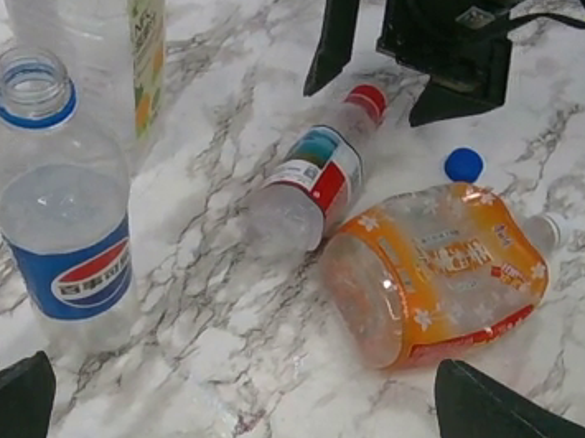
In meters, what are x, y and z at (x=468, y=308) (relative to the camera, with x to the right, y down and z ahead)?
(0.117, 0.060, 0.429)

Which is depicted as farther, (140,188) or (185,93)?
(185,93)

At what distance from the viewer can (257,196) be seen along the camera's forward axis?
460 mm

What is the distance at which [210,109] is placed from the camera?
0.546 m

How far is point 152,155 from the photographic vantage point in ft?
1.682

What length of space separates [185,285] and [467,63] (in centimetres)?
24.3

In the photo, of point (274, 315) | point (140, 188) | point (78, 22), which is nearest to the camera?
point (78, 22)

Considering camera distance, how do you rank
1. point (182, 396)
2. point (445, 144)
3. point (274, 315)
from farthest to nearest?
point (445, 144) > point (274, 315) > point (182, 396)

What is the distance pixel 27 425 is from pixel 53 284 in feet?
0.677

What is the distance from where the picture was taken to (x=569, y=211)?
1.819 feet

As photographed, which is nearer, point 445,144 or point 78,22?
point 78,22

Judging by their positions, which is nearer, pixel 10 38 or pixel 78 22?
pixel 78 22

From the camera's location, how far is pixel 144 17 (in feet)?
1.306

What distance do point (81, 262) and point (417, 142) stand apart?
338 mm

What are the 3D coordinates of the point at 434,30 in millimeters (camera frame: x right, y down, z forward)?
(88, -117, 421)

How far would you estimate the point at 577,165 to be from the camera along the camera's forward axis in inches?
22.91

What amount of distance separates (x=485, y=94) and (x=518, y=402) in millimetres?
378

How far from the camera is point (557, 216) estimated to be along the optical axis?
0.537 meters

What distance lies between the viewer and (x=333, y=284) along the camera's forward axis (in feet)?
1.483

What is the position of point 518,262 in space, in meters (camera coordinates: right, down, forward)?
(0.160, 0.032, 0.463)

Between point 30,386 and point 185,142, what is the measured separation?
1.335ft

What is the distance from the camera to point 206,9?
23.84 inches

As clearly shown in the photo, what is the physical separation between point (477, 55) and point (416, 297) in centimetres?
16.6
